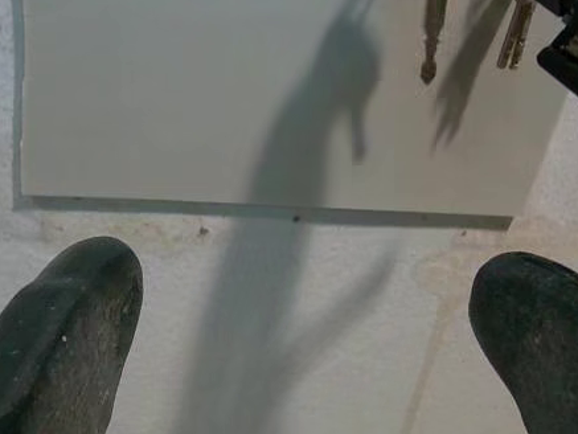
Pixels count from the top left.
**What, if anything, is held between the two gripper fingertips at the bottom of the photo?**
Nothing

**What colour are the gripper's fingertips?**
Dark grey or black

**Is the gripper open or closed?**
Open

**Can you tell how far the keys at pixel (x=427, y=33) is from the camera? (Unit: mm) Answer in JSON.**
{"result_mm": 285}

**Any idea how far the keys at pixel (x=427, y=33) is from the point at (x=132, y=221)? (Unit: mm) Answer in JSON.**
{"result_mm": 184}

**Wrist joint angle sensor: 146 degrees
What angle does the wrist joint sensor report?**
The wrist joint sensor reports 146 degrees.

